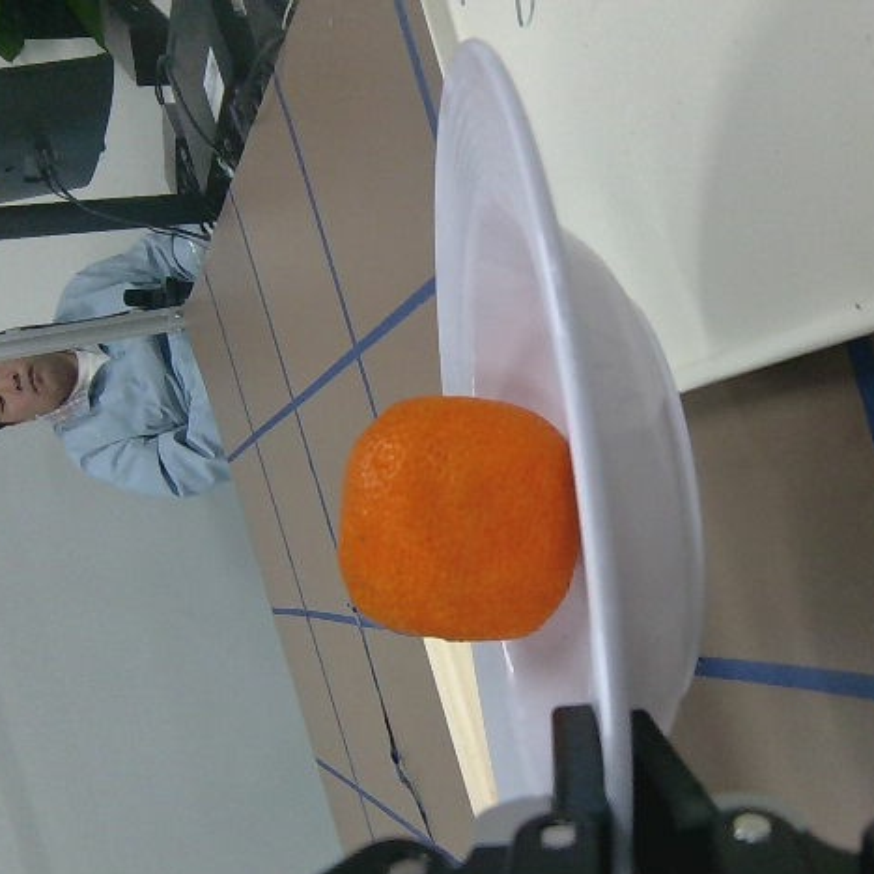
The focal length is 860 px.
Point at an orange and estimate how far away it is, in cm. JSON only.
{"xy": [458, 514], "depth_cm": 16.7}
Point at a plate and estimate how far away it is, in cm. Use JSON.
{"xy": [591, 387], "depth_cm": 12.9}
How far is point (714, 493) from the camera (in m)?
0.36
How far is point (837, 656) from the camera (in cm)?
32.5
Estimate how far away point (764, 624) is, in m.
0.35
